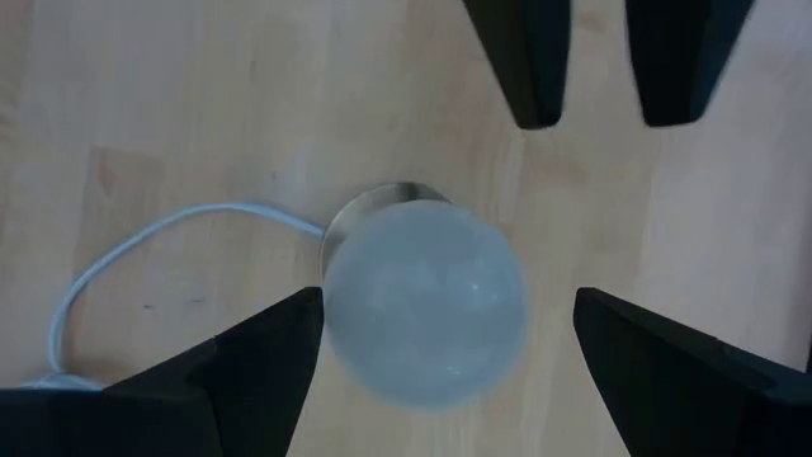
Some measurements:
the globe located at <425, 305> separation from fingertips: 0.7 centimetres
